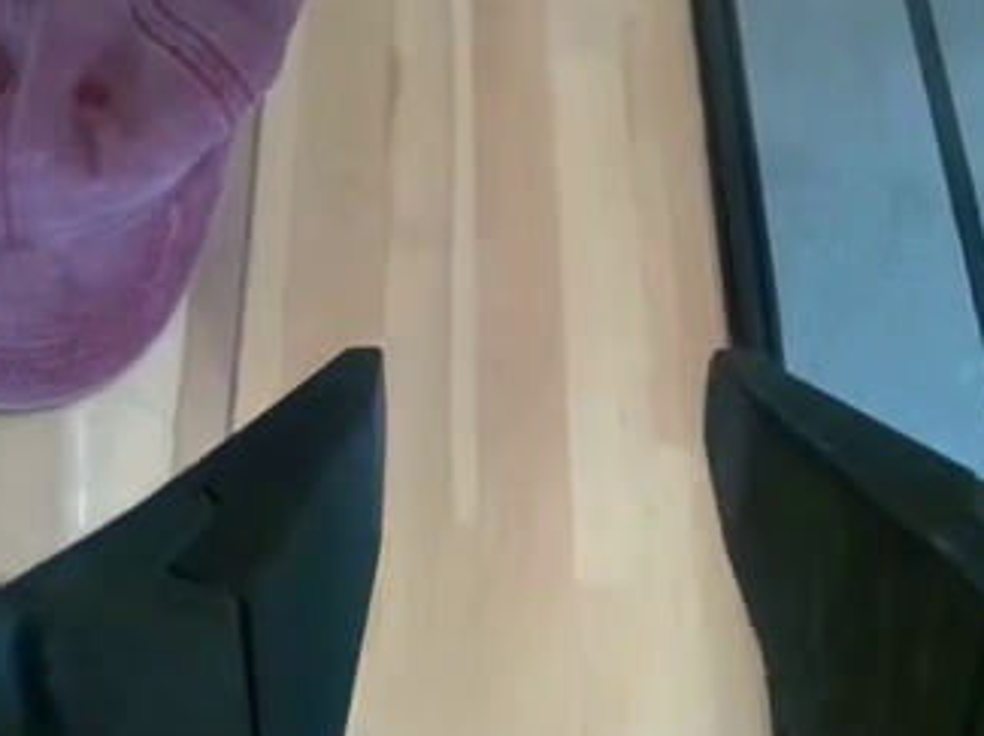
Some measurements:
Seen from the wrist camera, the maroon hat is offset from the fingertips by 131 millimeters left.
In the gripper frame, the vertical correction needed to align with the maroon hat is 2 millimeters up.
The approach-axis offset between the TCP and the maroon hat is 192 millimeters.
